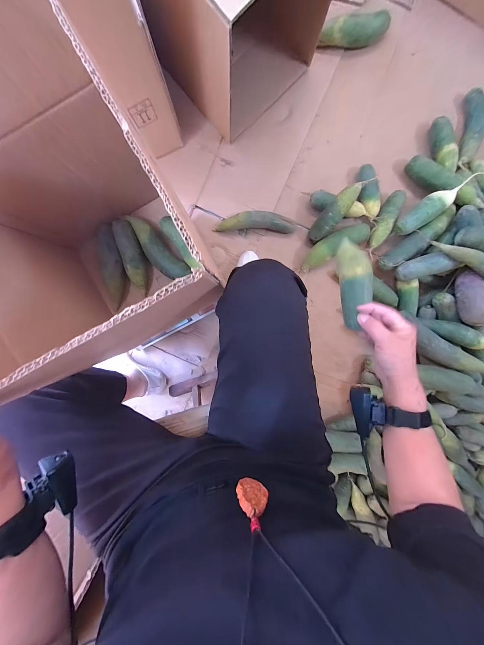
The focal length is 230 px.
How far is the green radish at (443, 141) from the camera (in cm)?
71.9
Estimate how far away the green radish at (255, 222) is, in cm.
72.1
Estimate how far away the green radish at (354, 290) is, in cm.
40.5
